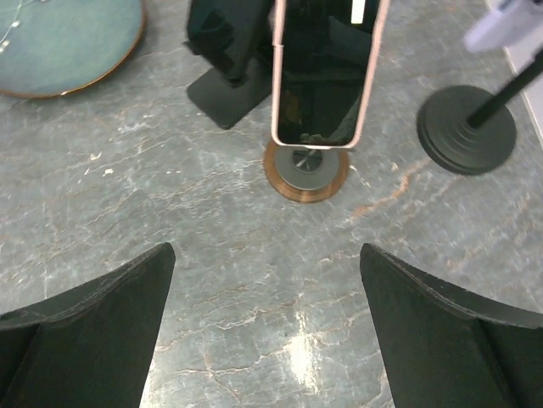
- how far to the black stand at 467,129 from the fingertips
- Approximately 32.7 cm.
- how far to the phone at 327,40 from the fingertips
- Approximately 17.5 cm.
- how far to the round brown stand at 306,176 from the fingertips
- Approximately 21.4 cm.
